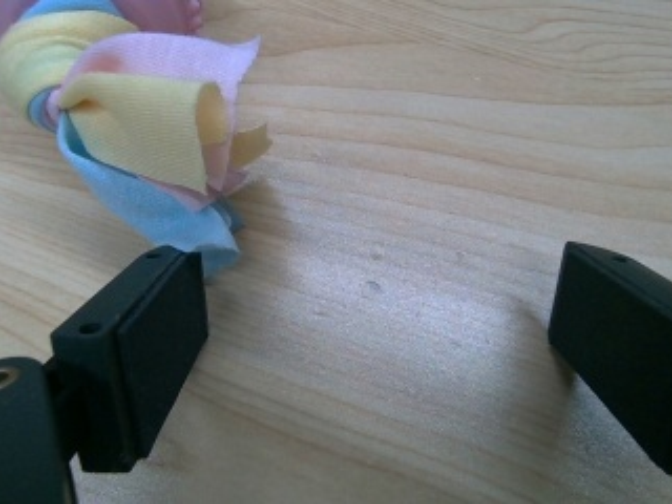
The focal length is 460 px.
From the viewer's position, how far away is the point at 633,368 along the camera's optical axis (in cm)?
7.0

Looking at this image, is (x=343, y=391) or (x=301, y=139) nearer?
(x=343, y=391)

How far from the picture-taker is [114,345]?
6.0 cm

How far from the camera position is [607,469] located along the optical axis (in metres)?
0.089

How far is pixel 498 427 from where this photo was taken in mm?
93

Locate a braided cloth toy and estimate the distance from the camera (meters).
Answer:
[133, 116], 0.079 meters

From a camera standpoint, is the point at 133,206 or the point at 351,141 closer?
the point at 133,206

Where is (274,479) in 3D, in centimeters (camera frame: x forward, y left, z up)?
(8.9, 1.2, -4.4)

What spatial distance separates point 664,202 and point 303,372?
103 millimetres

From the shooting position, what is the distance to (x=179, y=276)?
7.7 centimetres

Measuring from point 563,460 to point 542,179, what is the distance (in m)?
0.070

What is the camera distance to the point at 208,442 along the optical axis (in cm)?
9.2

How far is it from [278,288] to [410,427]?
0.139 feet

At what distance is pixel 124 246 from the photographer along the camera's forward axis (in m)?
0.113

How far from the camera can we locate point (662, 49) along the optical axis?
5.72 inches

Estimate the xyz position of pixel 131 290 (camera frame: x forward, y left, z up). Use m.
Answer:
(0.069, 0.031, -0.006)
